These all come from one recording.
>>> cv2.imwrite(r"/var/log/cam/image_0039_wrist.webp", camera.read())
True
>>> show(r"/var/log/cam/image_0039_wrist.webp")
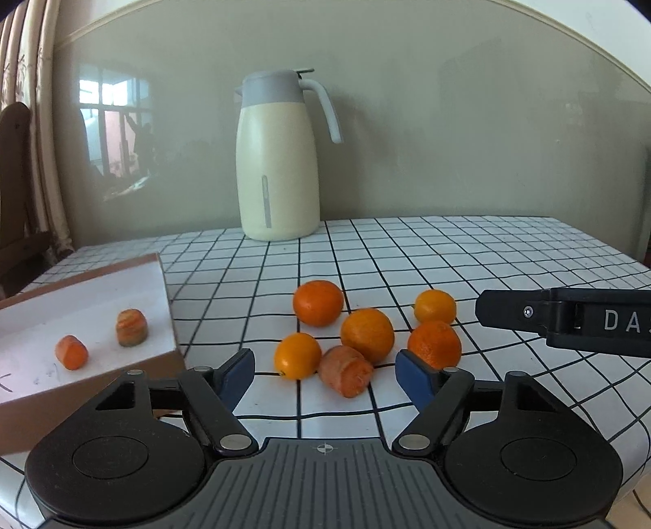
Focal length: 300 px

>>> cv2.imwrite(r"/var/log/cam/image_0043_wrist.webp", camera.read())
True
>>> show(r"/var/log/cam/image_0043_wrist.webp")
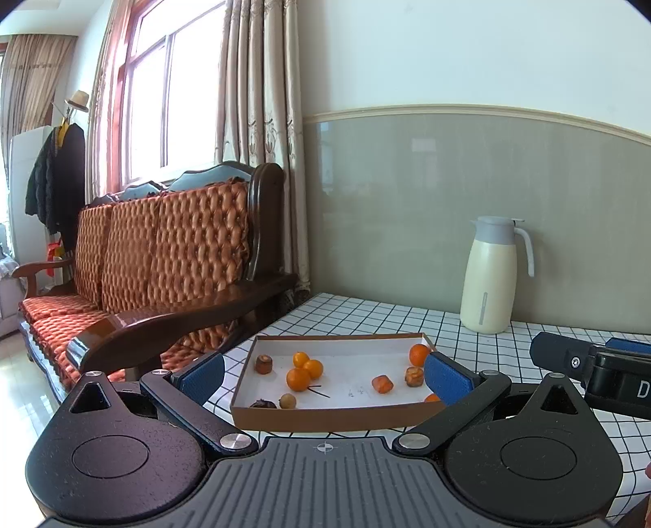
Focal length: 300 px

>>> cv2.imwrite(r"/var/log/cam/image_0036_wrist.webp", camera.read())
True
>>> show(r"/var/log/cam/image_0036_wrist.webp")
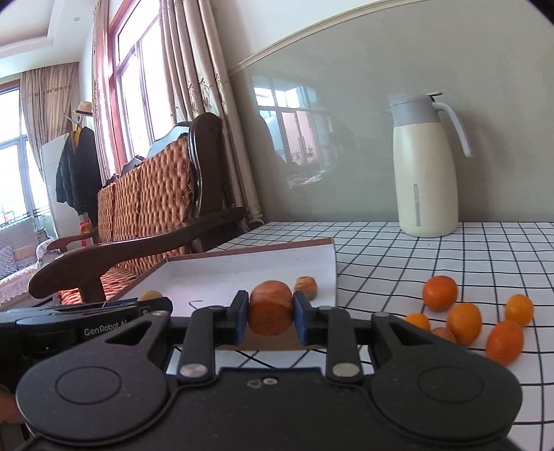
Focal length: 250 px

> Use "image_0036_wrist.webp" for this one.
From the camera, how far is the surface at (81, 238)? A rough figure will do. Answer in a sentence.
That's 1787 mm.
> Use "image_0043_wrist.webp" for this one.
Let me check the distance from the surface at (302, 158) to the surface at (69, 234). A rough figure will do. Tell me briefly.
Just about 1829 mm.
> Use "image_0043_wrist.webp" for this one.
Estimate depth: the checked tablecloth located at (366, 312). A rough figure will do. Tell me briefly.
Roughly 790 mm from the viewpoint.
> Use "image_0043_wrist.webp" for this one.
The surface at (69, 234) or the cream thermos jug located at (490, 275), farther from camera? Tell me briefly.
Probably the surface at (69, 234).
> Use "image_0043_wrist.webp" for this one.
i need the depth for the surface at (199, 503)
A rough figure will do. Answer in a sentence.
That's 40 mm.
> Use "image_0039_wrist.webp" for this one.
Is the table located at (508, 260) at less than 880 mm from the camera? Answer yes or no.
yes
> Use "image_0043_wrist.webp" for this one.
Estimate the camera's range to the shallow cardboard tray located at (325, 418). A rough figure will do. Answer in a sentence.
The shallow cardboard tray located at (325, 418) sits about 374 mm away.
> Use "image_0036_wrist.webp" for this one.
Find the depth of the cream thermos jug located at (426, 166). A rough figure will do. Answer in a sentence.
The cream thermos jug located at (426, 166) sits about 391 mm away.
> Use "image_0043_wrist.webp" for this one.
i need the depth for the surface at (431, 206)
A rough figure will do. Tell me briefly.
Maybe 766 mm.
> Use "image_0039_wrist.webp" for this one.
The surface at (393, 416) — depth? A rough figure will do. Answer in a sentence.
It's roughly 167 mm from the lens.
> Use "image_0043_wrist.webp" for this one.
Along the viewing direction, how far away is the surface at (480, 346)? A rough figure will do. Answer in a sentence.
The camera is 590 mm from the surface at (480, 346).
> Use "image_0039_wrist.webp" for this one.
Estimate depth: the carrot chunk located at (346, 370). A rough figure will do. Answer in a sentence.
I'd say 173 mm.
